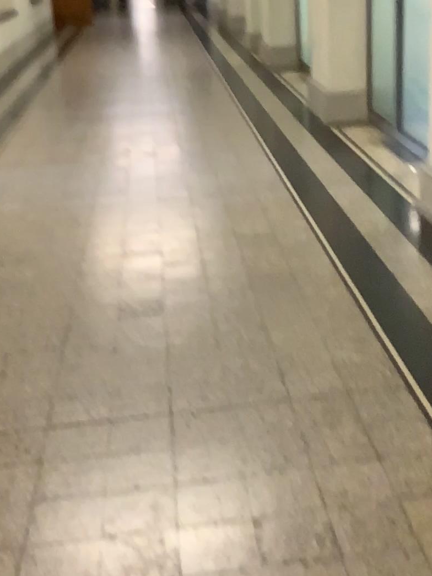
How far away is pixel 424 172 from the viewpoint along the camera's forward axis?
4.82m

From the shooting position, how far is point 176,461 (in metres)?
2.66

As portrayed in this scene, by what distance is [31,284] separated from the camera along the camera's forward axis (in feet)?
13.6

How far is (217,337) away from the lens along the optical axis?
11.3ft

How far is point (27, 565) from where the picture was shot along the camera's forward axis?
2.27 meters

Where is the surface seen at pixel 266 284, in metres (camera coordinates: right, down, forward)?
(0.23, -0.02, 3.95)

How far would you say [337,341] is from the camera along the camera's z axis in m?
3.36

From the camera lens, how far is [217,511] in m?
2.42

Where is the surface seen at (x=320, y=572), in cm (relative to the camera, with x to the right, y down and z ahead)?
(26, 69, 216)

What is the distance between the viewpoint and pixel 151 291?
3943mm

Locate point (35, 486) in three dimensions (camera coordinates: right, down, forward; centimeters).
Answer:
(-52, 57, 259)

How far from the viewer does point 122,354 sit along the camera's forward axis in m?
3.38

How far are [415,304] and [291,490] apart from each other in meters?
1.40
